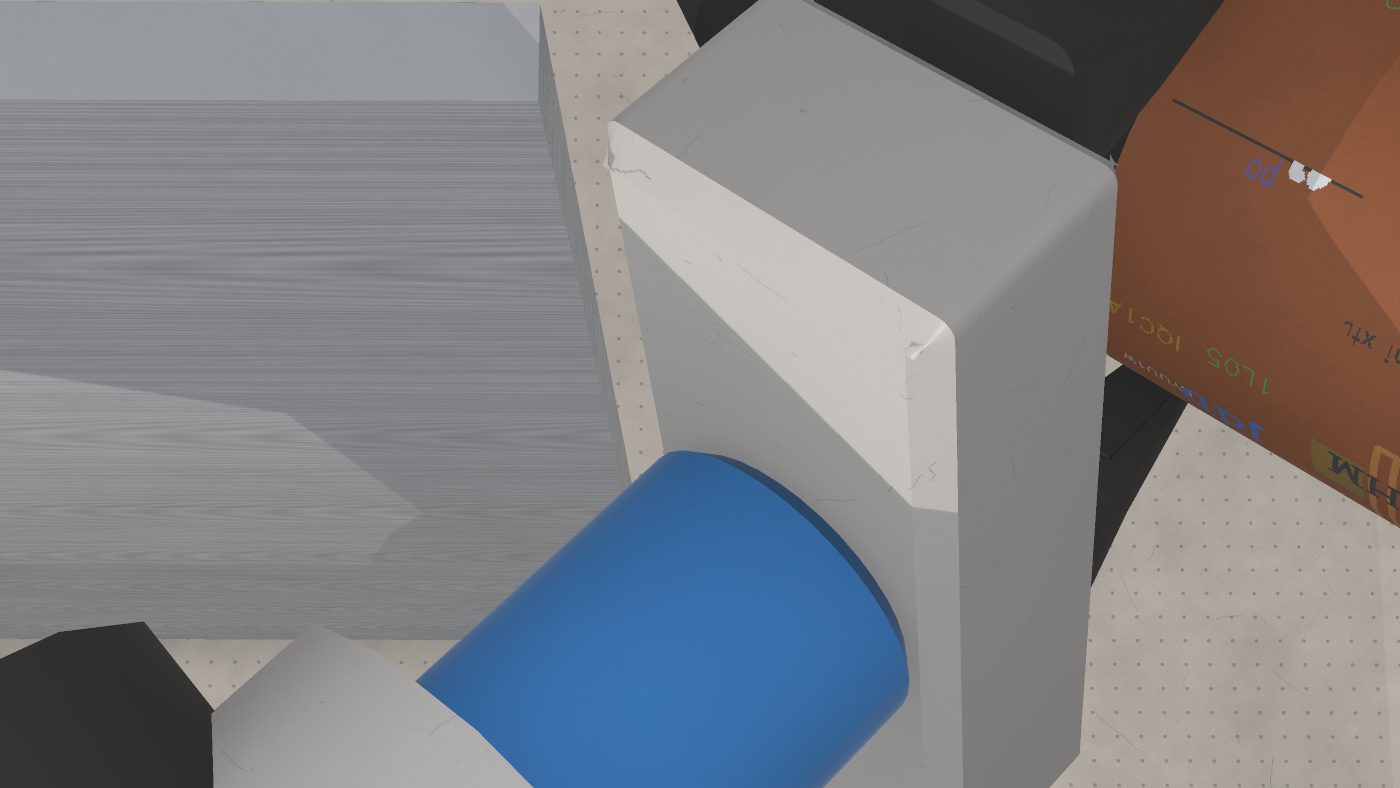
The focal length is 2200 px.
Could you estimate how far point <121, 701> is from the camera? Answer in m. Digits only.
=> 0.256
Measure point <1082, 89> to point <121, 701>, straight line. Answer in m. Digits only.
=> 0.138
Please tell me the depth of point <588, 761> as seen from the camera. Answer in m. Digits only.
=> 0.274
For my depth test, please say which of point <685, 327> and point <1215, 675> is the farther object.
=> point <1215, 675>
